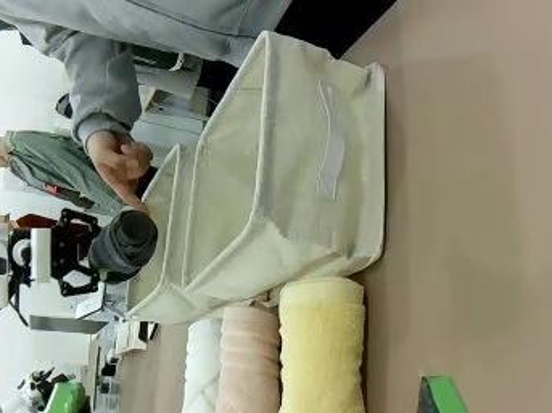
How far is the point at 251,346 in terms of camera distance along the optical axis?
2.158 ft

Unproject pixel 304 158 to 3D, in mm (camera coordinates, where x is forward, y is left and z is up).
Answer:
(524, -26, 43)

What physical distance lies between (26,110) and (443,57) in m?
5.621

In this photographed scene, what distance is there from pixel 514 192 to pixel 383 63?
264mm

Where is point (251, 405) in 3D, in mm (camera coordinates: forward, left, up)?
(624, 26, -221)

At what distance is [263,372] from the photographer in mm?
649

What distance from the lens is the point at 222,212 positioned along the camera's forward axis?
2.531 feet

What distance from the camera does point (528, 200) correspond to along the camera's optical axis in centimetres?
37.7

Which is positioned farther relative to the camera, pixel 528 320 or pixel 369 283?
pixel 369 283

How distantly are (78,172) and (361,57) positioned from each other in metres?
2.313

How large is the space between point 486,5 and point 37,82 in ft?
18.578

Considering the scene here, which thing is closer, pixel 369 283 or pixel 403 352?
pixel 403 352

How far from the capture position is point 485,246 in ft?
1.341

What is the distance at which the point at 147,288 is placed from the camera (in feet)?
3.274

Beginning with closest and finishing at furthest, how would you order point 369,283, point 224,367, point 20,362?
point 369,283
point 224,367
point 20,362

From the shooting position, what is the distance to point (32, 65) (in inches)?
204.47

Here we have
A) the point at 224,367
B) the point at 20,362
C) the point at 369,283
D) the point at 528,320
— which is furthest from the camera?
the point at 20,362

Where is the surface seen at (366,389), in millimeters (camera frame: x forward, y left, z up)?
(509, -82, -165)

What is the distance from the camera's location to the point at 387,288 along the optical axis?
0.516 m

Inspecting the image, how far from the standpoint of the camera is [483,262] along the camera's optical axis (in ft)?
1.336

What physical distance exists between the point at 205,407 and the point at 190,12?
0.510m

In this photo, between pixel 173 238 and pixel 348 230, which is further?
pixel 173 238

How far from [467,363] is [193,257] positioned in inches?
16.65
